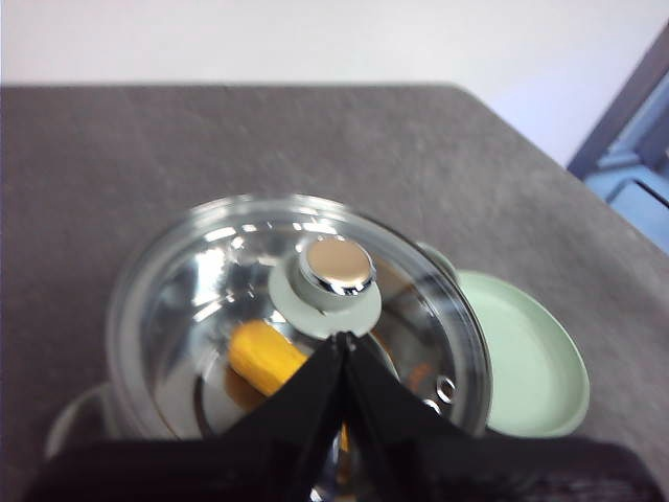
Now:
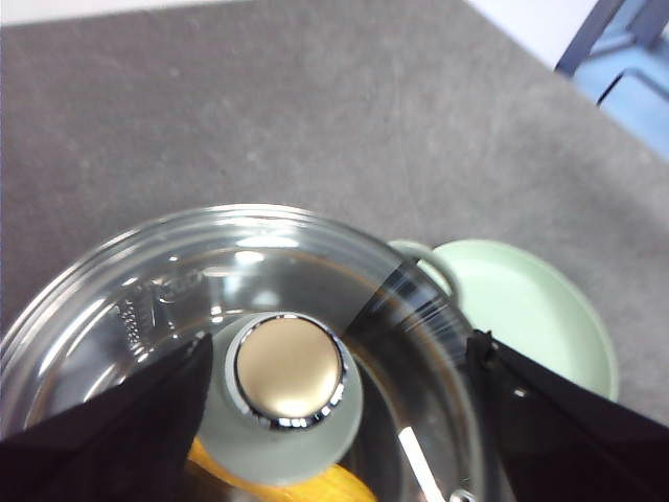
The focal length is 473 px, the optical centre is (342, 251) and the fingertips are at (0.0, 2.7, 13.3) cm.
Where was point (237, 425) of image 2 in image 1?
[298, 301]
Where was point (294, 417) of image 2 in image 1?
[339, 286]
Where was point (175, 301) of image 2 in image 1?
[241, 267]
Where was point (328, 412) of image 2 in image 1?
[361, 290]
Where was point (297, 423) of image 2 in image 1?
[341, 290]
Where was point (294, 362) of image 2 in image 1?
[341, 261]
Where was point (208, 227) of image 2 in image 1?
[274, 209]
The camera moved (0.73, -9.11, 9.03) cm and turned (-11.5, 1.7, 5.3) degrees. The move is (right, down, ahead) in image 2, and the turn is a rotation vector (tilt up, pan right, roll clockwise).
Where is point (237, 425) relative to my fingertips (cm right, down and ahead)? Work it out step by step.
Same point in image 1: (298, 301)
Lens distortion: small
Corrected for the turn = (298, 301) rotated by (11.5, -1.7, -5.3) degrees = (284, 210)
Disparity in y = 210 − 425 = -215 px
Pixels from centre = 210 − 251 = -41 px
Depth = (focal length × move down − pixels from centre × move ahead) / disparity = (473 × (-9.11) − (-41) × 9.03) / (-215) = (-4309.03 − (-370.23)) / (-215) = -3938.8 / (-215) = 18.3 cm
Right of the camera = (x − centre x) × depth / focal length = (237 − 342) × 18.3 / 473 = -4.1 cm
Down from the camera = (y − centre y) × depth / focal length = (425 − 251) × 18.3 / 473 = 6.7 cm
Offset = (right, down, depth) − fingertips = (-4.1, 6.7, 18.3) − (0.0, 2.7, 13.3) = (-4.1, 4.0, 5.0) cm
Between the fingers? no
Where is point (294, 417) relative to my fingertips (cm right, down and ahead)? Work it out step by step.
Same point in image 1: (339, 286)
Lens distortion: small
Corrected for the turn = (339, 286) rotated by (11.5, -1.7, -5.3) degrees = (324, 192)
Disparity in y = 192 − 417 = -225 px
Pixels from centre = 192 − 251 = -59 px
Depth = (focal length × move down − pixels from centre × move ahead) / disparity = (473 × (-9.11) − (-59) × 9.03) / (-225) = (-4309.03 − (-532.77)) / (-225) = -3776.26 / (-225) = 16.8 cm
Right of the camera = (x − centre x) × depth / focal length = (294 − 342) × 16.8 / 473 = -1.7 cm
Down from the camera = (y − centre y) × depth / focal length = (417 − 251) × 16.8 / 473 = 5.9 cm
Offset = (right, down, depth) − fingertips = (-1.7, 5.9, 16.8) − (0.0, 2.7, 13.3) = (-1.7, 3.2, 3.5) cm
Between the fingers? no
